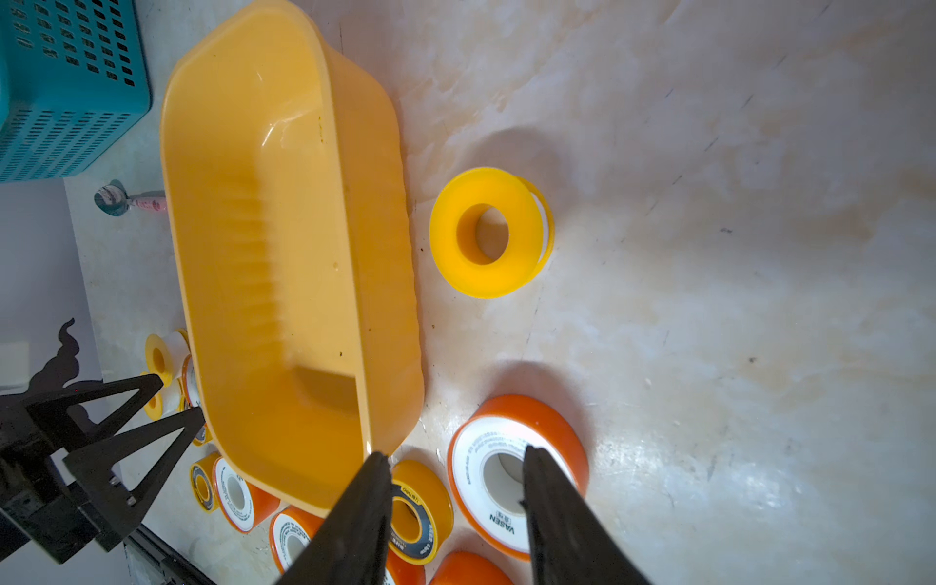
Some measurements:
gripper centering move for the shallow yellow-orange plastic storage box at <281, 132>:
left 14 centimeters, up 7 centimeters
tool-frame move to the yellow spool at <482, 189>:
right 1 centimeter, up 6 centimeters, forward 9 centimeters
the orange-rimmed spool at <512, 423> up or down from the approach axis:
down
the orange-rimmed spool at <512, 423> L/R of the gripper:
right
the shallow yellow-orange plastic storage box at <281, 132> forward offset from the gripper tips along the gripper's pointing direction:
21 centimeters
